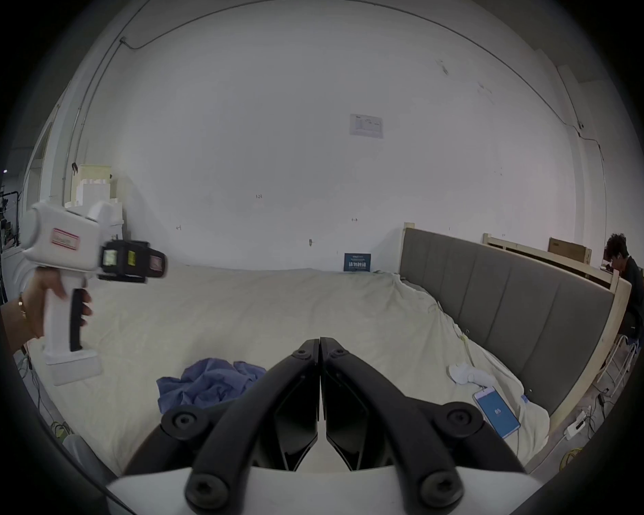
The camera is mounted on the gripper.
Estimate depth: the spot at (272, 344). It's roughly 503 mm from the lens.
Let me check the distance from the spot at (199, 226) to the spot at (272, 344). Roughly 1072 mm.
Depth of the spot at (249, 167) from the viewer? Maybe 1097 mm.
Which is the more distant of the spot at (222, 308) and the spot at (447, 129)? My answer is the spot at (447, 129).
